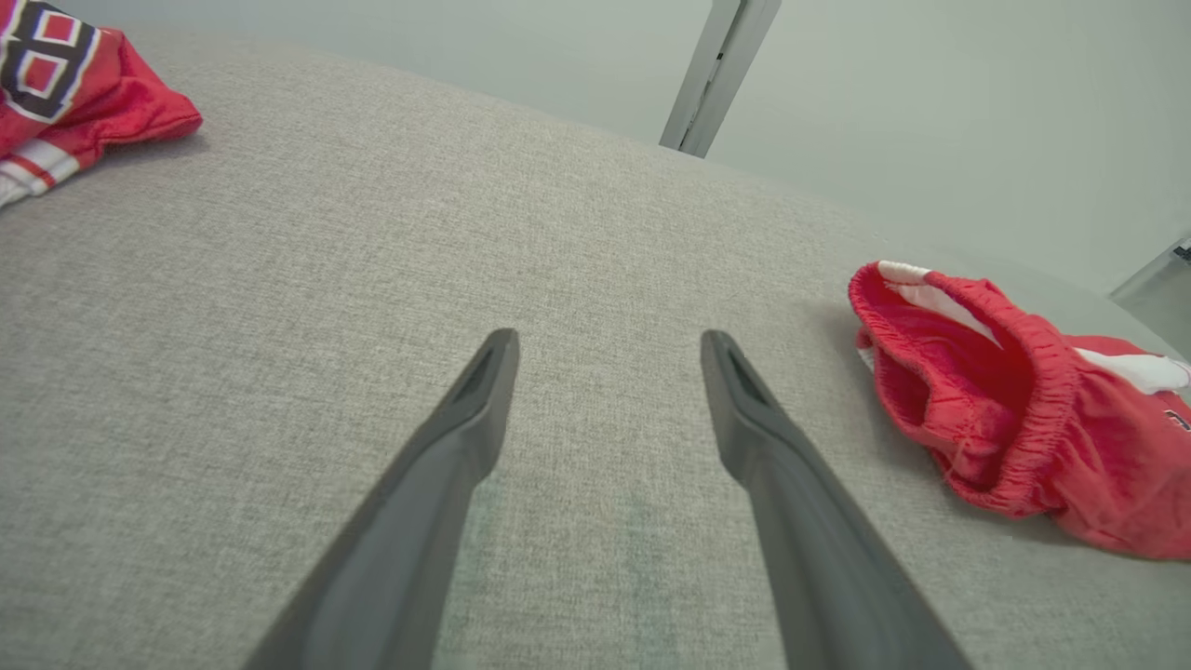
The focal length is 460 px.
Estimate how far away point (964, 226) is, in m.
0.756
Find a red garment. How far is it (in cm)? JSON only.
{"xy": [1044, 415], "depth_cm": 15.8}
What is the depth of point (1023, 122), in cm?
63.1
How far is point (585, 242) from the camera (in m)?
0.226
